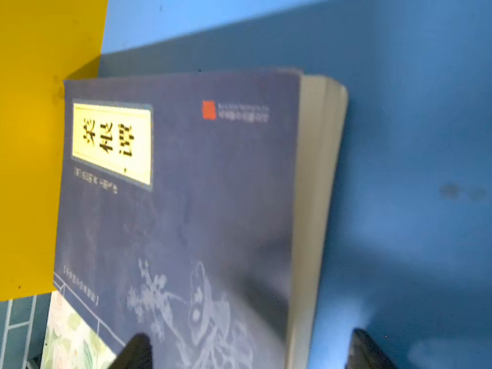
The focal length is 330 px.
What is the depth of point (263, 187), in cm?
9.6
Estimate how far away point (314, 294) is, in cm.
10.2
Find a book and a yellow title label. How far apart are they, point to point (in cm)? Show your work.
Book: pixel (196, 187), depth ~ 11.9 cm
Yellow title label: pixel (112, 132), depth ~ 16.5 cm
Difference across the image ~ 5.4 cm
Depth difference = 16.5 - 11.9 = 4.6 cm
Total distance = sqrt(difference across the image**2 + depth difference**2) = sqrt(5.4**2 + 4.6**2) = 7.1 cm
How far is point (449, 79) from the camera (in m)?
0.090
